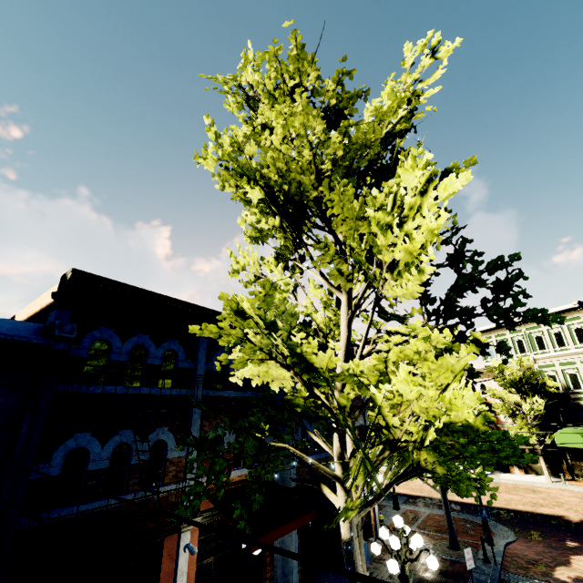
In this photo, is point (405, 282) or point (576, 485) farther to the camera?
point (576, 485)

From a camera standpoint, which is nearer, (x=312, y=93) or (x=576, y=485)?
(x=312, y=93)

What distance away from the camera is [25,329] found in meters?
5.34

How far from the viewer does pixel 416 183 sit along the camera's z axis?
212 inches

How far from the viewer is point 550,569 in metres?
11.8

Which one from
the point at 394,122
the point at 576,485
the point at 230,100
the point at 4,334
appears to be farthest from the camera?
the point at 576,485

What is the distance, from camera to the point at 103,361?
25.0 ft

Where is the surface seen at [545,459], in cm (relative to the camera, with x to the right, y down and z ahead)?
(2336, 1548, 2684)

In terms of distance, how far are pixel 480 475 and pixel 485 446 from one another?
0.52 m

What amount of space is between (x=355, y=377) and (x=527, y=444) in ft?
9.91

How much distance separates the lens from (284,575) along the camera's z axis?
10.1 meters

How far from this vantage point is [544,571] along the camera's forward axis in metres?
11.6

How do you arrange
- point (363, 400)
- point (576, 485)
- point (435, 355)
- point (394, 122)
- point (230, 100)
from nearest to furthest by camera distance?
point (435, 355)
point (394, 122)
point (230, 100)
point (363, 400)
point (576, 485)

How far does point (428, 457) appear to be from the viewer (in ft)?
18.4

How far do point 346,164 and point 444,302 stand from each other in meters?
4.15

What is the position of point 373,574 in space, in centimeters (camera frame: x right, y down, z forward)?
(326, 1119, 1153)

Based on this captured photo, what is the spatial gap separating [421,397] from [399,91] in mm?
8990

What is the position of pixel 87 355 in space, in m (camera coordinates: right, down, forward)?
(-5.04, 1.59, 7.21)

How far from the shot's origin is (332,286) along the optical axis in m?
7.71

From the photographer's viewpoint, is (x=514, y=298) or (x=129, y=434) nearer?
(x=514, y=298)

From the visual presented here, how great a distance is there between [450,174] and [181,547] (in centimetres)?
1074

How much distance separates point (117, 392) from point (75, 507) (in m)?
2.41

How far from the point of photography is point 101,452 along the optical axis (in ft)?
22.8
